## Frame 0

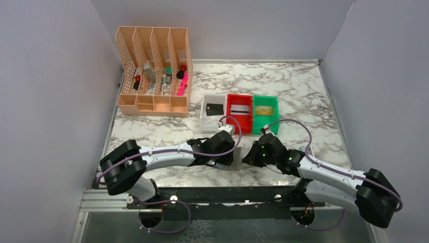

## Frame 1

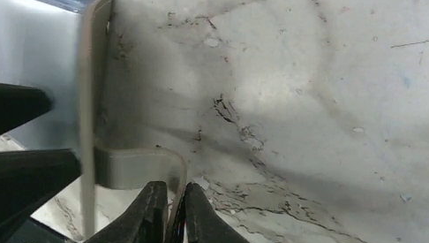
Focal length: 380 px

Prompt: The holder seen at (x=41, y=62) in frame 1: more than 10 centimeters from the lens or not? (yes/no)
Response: Yes.

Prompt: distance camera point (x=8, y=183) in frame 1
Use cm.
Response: It's roughly 13.9 centimeters from the lens.

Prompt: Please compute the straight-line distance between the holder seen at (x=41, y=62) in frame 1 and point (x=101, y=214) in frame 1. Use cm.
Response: Approximately 10.5 centimeters.

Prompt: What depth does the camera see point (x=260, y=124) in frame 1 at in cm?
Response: 15.9 centimeters.

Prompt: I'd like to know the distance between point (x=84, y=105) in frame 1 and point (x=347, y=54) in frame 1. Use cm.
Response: Around 11.7 centimeters.

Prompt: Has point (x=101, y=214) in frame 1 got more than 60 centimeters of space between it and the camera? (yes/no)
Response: No.

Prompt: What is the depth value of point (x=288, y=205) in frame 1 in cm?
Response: It's 16.3 centimeters away.

